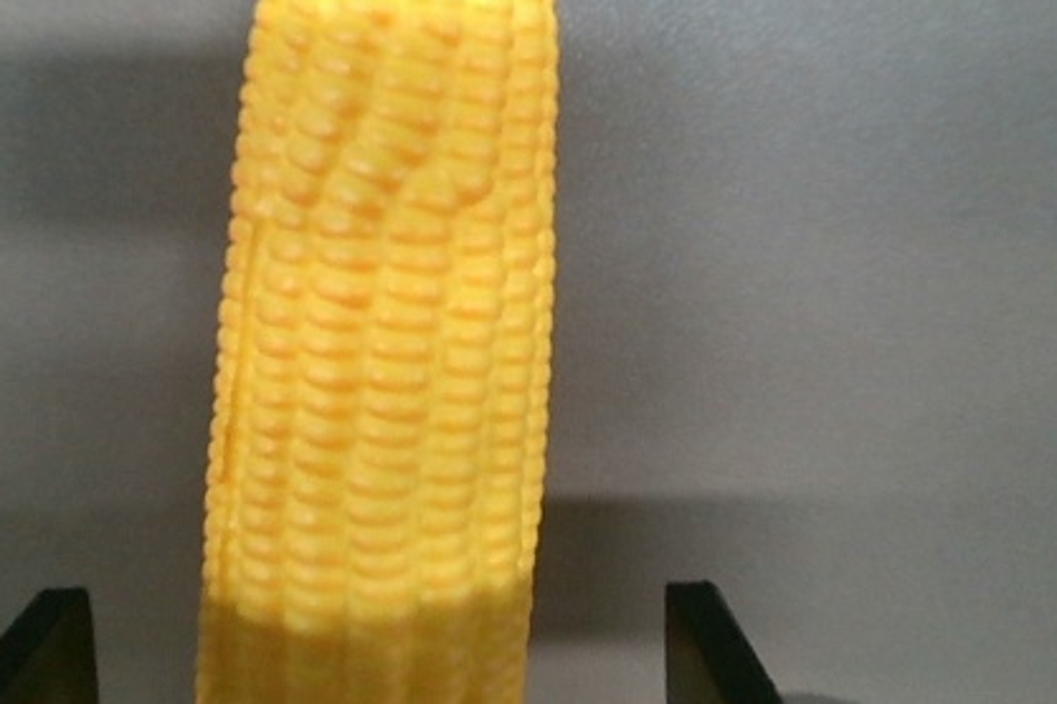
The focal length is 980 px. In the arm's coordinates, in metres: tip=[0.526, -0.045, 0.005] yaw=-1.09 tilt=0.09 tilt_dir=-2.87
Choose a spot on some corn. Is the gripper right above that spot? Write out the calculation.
Corn: pixel (386, 292)
Going straight down, the gripper lands at: (382, 601)
Offset right in the image ≈ 0.004 m
Offset up in the image ≈ 0.061 m
Image right, in the arm's axes = (cos(yaw), sin(yaw)) = (cos(-1.09), sin(-1.09)) = (0.462, -0.887)
Image up, in the arm's axes = (-sin(yaw), cos(yaw)) = (0.887, 0.462)
Move = offset right * image right + offset up * image up = 0.004 * (0.462, -0.887) + 0.061 * (0.887, 0.462) = (0.056, 0.025) m
Target = tip + move = (0.526, -0.045) + (0.056, 0.025) = (0.582, -0.020) m
Length of the move = sqrt(0.056^2 + 0.025^2) = 0.061 m
Lined up (within 0.02 m)? 0.061 >= 0.02, so no
